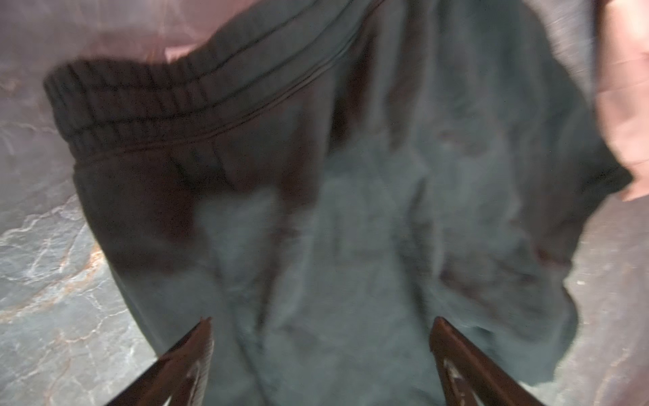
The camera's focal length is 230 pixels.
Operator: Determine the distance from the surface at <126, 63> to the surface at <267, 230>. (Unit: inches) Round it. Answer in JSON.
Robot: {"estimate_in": 5}
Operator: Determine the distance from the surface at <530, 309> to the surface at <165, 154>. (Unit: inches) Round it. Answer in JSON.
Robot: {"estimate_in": 12}
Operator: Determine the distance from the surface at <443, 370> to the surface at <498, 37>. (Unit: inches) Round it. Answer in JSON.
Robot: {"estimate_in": 10}
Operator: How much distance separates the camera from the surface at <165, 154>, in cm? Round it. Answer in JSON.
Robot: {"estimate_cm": 15}
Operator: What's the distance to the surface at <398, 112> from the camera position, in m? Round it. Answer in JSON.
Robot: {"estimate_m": 0.16}
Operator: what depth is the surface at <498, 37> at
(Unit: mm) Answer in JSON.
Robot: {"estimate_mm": 206}
